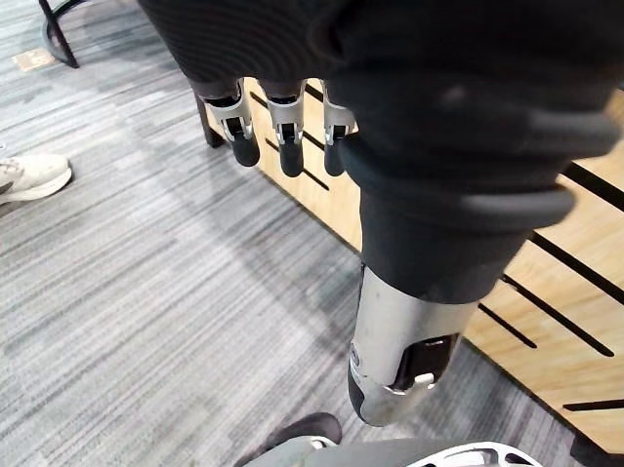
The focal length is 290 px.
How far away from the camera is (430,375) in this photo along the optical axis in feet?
0.319

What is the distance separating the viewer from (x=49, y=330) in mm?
547

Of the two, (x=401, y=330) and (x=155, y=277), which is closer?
(x=401, y=330)

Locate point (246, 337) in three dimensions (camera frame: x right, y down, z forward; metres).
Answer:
(-0.127, 0.204, 0.574)

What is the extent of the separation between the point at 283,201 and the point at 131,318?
0.416 metres

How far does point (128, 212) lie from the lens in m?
0.709

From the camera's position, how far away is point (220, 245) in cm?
68.3

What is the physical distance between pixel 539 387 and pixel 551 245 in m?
0.309

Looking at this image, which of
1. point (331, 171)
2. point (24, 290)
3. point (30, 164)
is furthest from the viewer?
point (30, 164)

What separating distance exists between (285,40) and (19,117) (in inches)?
45.84

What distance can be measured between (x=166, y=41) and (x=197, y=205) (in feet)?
2.305

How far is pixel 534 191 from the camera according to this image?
60 millimetres

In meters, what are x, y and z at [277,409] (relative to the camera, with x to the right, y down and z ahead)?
(-0.059, 0.309, 0.511)

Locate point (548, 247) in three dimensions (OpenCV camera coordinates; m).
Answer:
(0.264, 0.015, 0.323)

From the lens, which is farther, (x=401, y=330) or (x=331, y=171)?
(x=331, y=171)

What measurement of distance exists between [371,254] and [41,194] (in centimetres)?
91.0

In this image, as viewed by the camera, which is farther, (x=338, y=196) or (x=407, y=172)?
(x=338, y=196)

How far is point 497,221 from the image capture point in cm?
6.1

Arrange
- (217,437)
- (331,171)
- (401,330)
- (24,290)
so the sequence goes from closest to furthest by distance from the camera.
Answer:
1. (401,330)
2. (331,171)
3. (217,437)
4. (24,290)

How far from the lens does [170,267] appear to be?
64.0 centimetres

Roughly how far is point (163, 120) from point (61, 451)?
2.633 ft

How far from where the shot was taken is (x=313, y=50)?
66 millimetres

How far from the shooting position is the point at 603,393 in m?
0.384
